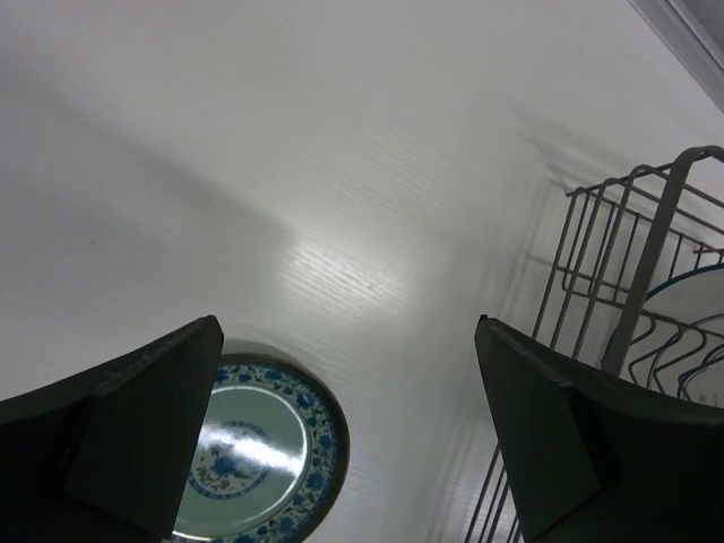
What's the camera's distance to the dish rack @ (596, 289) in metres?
Around 0.301 metres.

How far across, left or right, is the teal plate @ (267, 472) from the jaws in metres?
About 0.059 metres to the left.

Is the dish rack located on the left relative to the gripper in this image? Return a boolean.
False

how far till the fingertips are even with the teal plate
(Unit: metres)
0.006 metres from the fingertips.

